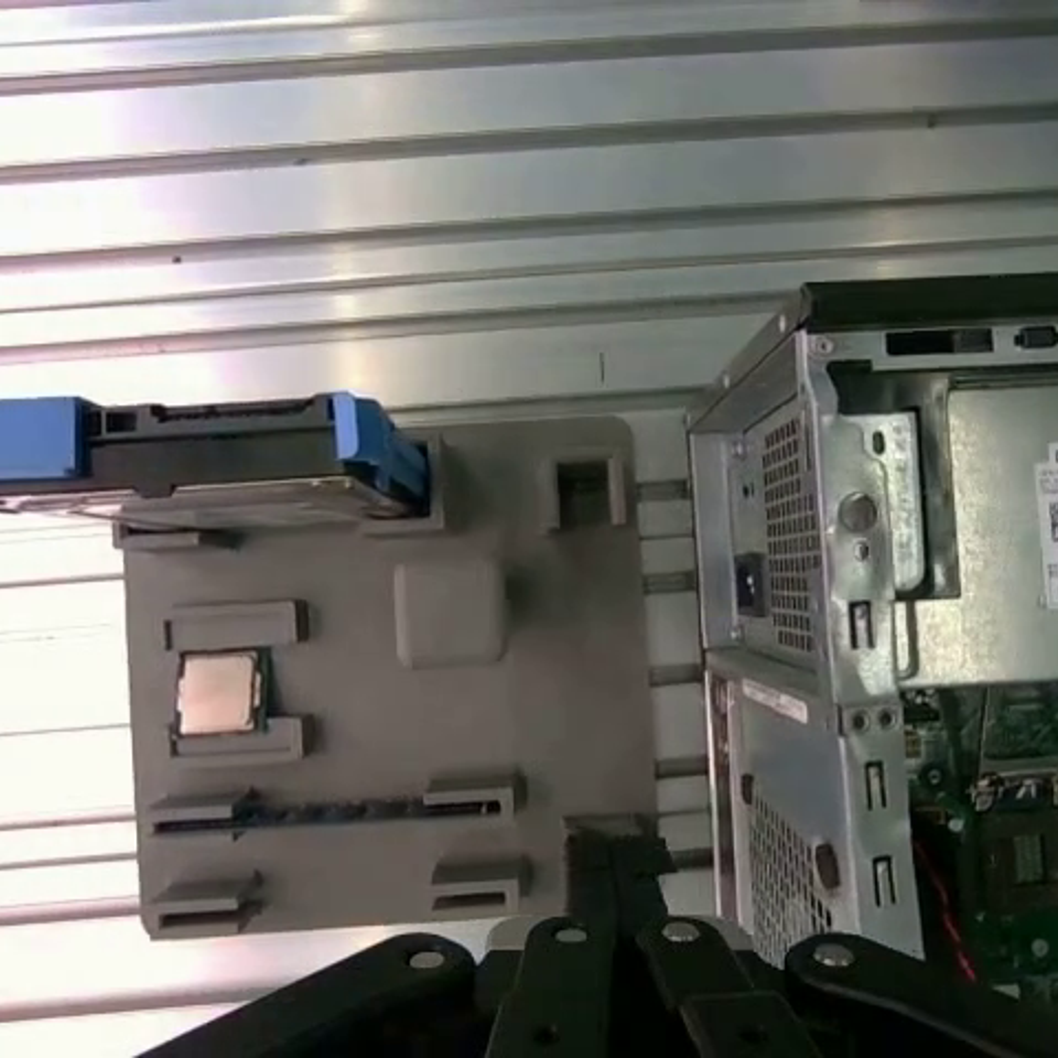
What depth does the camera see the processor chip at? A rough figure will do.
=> About 0.36 metres.
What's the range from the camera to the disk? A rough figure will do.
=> About 0.22 metres.
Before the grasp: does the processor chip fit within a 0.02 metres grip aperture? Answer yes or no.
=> No.
